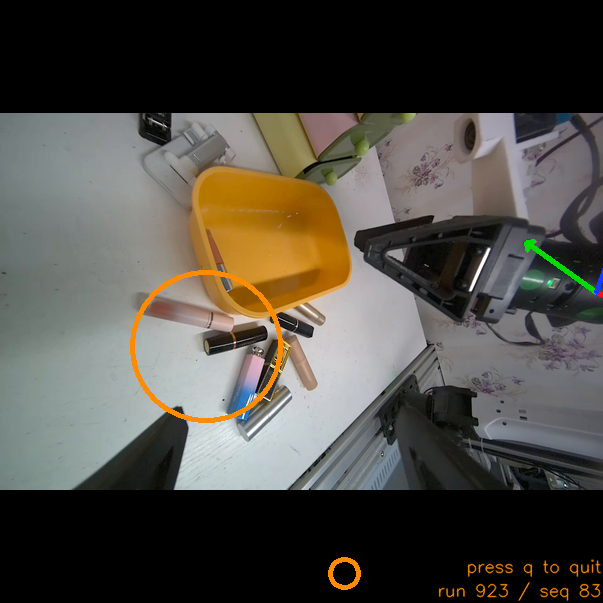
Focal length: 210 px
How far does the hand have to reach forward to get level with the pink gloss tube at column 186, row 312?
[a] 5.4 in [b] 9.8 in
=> [a] 5.4 in
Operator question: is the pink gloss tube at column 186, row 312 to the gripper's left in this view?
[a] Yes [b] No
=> [a] Yes
